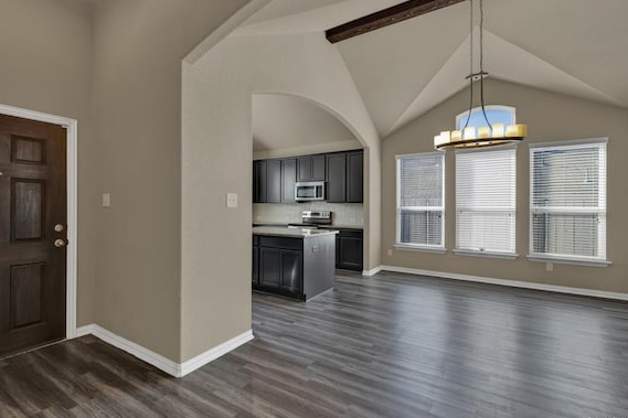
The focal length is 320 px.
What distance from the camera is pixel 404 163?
630 cm

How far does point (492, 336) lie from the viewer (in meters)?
3.27

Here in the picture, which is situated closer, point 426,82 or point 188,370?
point 188,370

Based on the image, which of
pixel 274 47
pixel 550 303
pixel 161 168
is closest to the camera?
pixel 161 168

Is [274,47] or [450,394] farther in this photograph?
[274,47]

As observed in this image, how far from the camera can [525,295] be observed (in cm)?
479

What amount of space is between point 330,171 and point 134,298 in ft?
14.9

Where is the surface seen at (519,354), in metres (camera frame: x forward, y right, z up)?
(2.89, 1.78, -1.26)

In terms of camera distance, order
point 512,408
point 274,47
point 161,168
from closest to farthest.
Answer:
1. point 512,408
2. point 161,168
3. point 274,47

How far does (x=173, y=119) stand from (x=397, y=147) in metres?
4.68

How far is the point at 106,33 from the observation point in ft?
10.1

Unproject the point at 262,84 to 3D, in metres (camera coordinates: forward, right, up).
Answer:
(3.21, -0.52, 1.25)

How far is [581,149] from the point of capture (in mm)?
4835

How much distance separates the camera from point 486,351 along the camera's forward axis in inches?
116

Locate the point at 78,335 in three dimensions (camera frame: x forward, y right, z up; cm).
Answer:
(312, -229, -123)

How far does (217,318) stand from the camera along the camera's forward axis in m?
2.78

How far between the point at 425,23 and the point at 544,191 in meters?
3.15

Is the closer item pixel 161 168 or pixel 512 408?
pixel 512 408

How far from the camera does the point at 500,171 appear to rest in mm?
5416

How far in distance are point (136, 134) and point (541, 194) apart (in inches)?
221

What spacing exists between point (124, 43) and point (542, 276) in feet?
20.5

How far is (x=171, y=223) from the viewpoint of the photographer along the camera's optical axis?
251 cm

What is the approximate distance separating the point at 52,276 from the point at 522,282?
20.3ft
